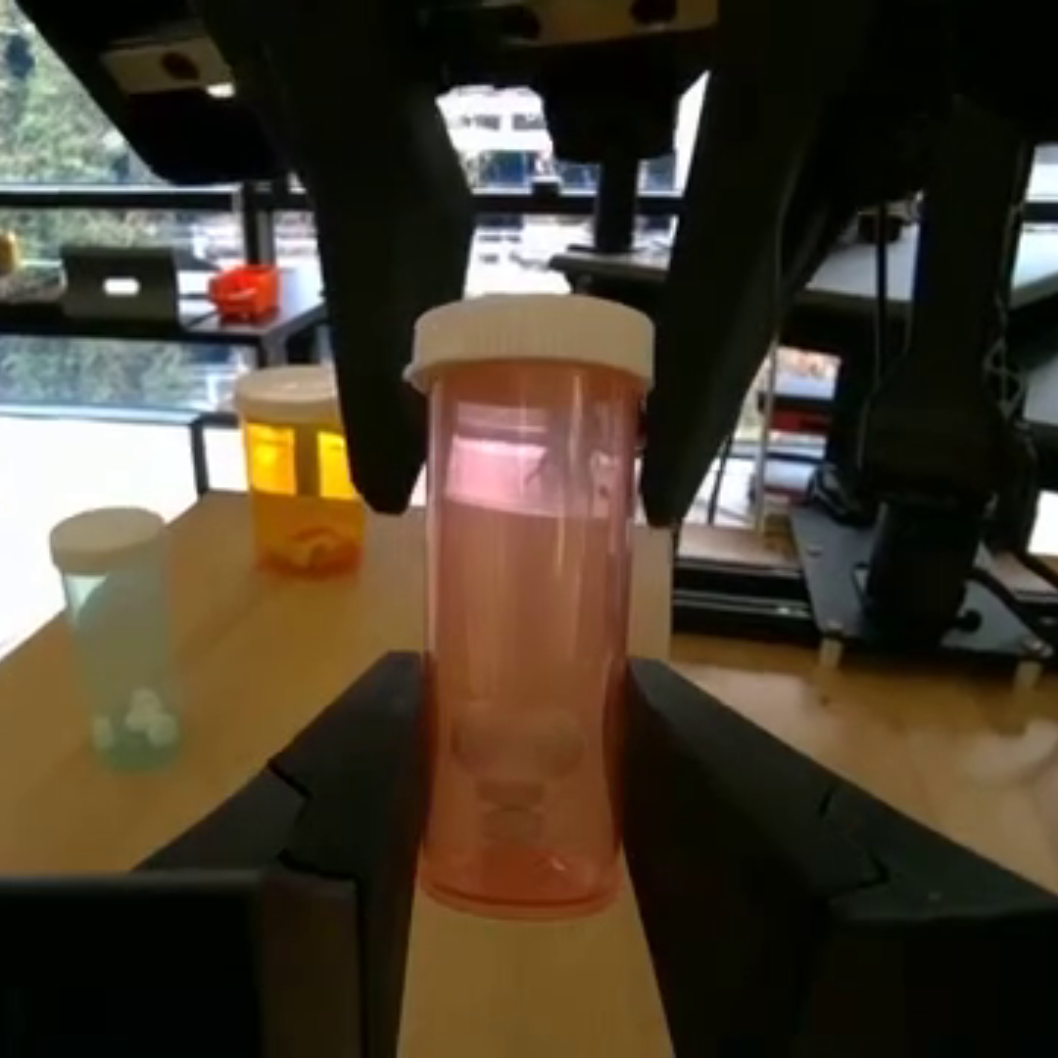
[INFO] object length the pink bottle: 2.6 in
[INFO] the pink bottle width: 0.9 in
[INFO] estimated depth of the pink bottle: 4.1 in
